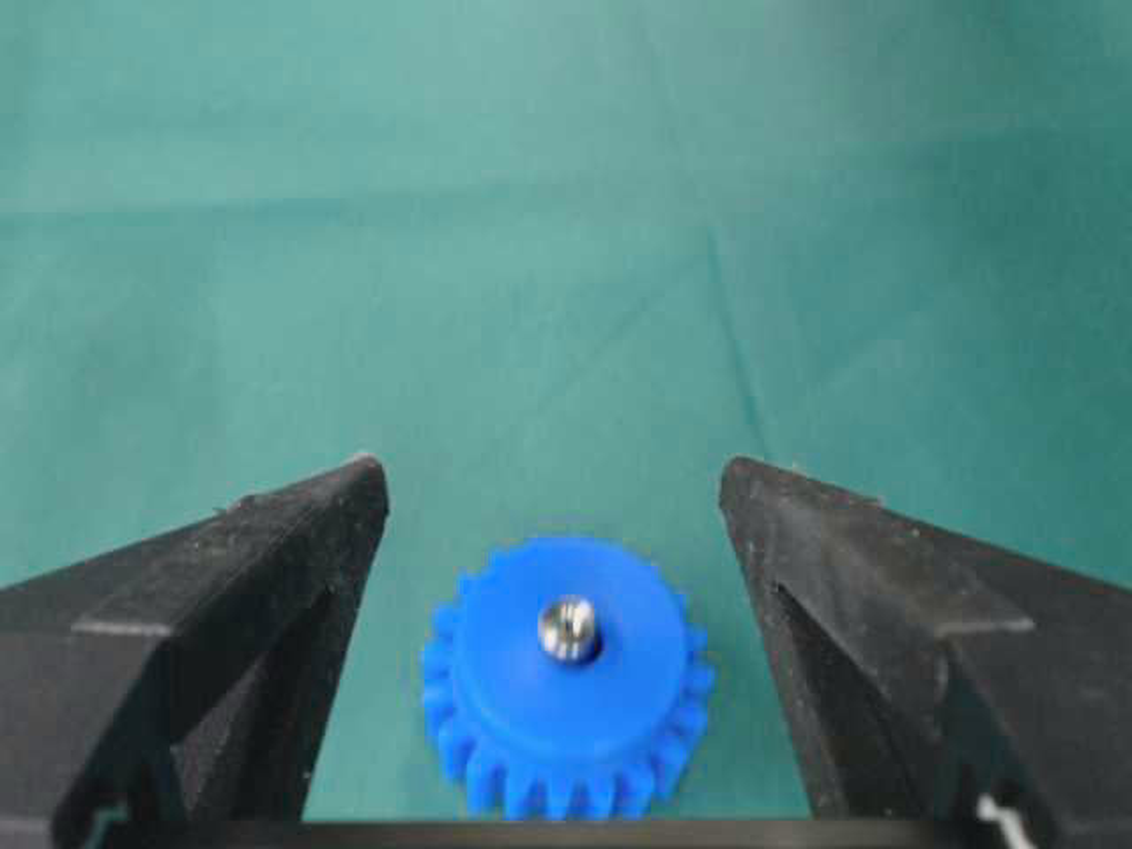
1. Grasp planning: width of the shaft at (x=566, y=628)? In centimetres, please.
1.2 centimetres
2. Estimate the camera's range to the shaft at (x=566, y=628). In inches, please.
9.3 inches
